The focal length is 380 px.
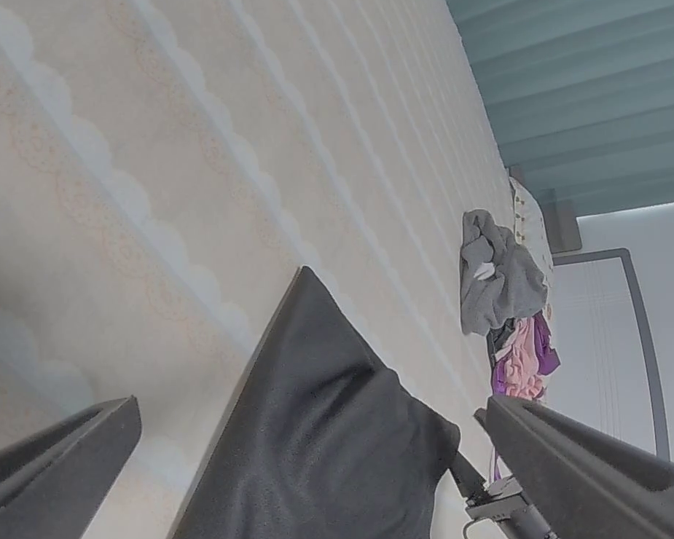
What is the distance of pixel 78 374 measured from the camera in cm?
12.6

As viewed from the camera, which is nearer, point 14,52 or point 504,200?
point 14,52

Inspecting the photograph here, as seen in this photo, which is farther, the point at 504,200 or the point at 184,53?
the point at 504,200

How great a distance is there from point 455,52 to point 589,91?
30.95 inches

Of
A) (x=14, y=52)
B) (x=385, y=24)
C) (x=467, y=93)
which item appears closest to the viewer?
(x=14, y=52)

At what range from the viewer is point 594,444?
0.062 meters

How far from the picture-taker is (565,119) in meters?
1.412

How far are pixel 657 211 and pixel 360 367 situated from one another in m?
1.984

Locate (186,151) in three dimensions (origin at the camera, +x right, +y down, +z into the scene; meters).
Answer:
(-0.076, -0.059, 0.177)

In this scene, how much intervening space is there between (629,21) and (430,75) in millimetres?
1158

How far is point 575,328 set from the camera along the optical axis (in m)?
1.321

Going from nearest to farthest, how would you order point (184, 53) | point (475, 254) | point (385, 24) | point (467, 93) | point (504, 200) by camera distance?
point (184, 53), point (385, 24), point (475, 254), point (467, 93), point (504, 200)

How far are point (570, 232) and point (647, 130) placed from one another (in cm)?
57.9

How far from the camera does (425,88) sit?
1.865 feet

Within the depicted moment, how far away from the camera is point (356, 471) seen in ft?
0.849

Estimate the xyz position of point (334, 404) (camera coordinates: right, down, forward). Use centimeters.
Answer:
(-0.1, 9.0, 24.7)

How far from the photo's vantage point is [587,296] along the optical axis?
4.532 ft

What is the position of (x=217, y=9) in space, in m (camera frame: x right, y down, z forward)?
(-0.074, -0.162, 0.196)

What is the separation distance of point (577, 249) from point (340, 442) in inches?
69.41

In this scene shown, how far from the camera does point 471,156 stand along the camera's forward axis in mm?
810

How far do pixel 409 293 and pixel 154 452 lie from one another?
0.302 metres

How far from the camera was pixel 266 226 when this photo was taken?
0.736 feet

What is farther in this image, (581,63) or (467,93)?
(581,63)
